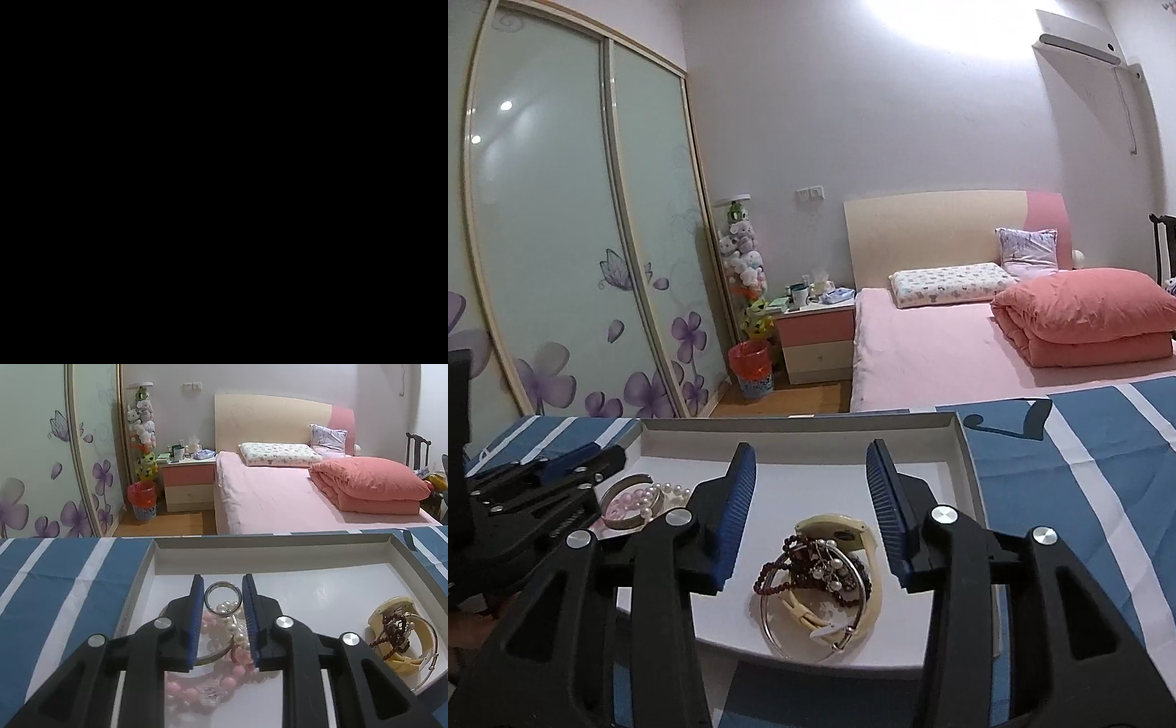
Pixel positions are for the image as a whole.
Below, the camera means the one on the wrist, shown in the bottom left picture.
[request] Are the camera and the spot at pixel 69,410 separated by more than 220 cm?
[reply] No
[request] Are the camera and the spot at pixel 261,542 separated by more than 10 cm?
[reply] Yes
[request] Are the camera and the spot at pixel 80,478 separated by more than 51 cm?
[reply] Yes
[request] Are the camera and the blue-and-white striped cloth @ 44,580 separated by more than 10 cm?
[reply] Yes
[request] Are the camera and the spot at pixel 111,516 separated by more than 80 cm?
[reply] Yes
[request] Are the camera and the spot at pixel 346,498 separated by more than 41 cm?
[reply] Yes
